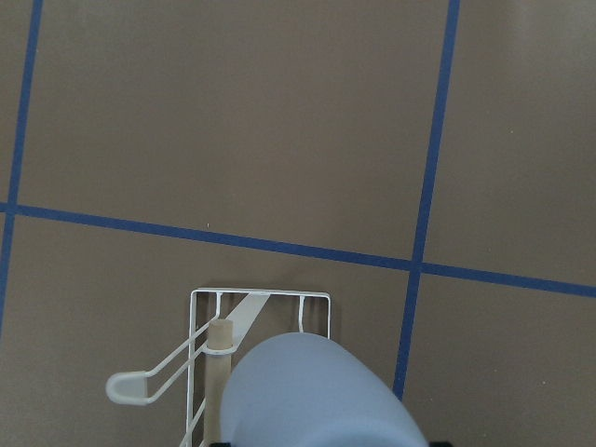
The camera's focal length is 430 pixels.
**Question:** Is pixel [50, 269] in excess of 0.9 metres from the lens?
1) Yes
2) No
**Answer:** 2

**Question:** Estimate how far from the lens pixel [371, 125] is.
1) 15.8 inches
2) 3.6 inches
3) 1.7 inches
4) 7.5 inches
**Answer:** 1

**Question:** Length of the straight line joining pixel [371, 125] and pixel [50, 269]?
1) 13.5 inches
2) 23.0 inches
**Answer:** 1

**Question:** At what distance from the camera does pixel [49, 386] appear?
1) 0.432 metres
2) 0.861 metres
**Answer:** 1

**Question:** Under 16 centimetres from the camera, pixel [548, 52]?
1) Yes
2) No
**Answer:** 2

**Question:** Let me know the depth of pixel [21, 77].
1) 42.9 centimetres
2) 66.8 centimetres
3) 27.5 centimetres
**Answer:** 1

